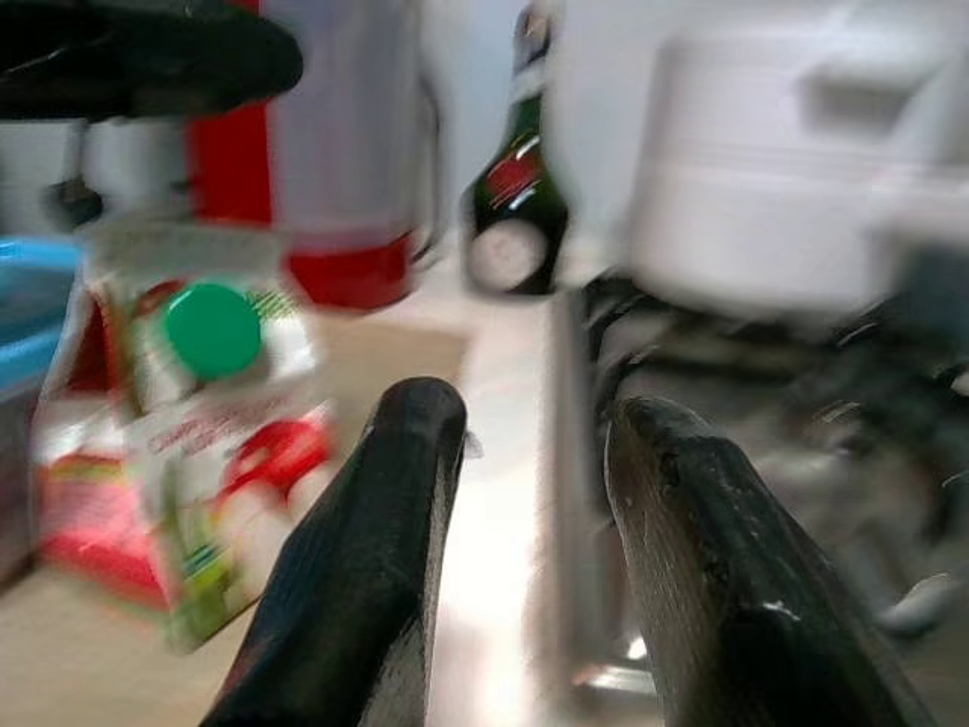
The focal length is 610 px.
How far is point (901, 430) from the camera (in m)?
0.30
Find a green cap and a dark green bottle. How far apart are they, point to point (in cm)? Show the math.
Green cap: at (209, 321), depth ~ 17.7 cm
Dark green bottle: at (517, 205), depth ~ 53.5 cm
Difference across the image ~ 16.3 cm
Depth difference = 53.5 - 17.7 = 35.8 cm
Straight-line distance = sqrt(difference across the image**2 + depth difference**2) = sqrt(16.3**2 + 35.8**2) = 39.3 cm
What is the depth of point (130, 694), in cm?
16.1
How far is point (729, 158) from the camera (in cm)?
38.8
